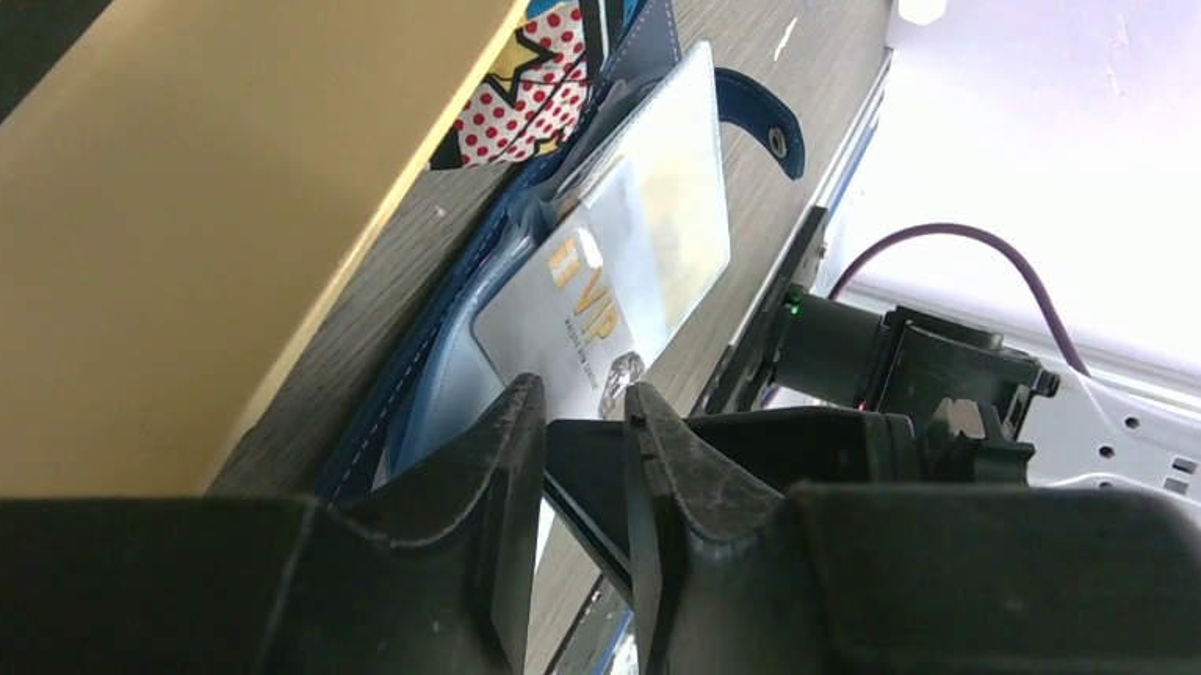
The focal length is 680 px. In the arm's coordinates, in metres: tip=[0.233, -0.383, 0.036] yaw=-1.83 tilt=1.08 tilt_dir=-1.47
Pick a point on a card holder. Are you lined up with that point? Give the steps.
Card holder: at (436, 389)
Going straight down, the gripper lands at: (521, 363)
Error right in the picture ~ -0.025 m
Error up in the picture ~ 0.009 m (measured in the arm's xy plane; from this camera angle, the point appears below the landing spot)
Picture right, in the arm's axes = (cos(yaw), sin(yaw)) = (cos(-1.83), sin(-1.83)) = (-0.256, -0.967)
Picture up, in the arm's axes = (-sin(yaw), cos(yaw)) = (0.967, -0.256)
Move = error right * picture right + error up * picture up = -0.025 * (-0.256, -0.967) + 0.009 * (0.967, -0.256) = (0.015, 0.022) m
Target = tip + move = (0.233, -0.383) + (0.015, 0.022) = (0.248, -0.361) m
Length of the move = sqrt(0.015**2 + 0.022**2) = 0.027 m
Lined up (within 0.02 m)? 0.027 >= 0.02, so no
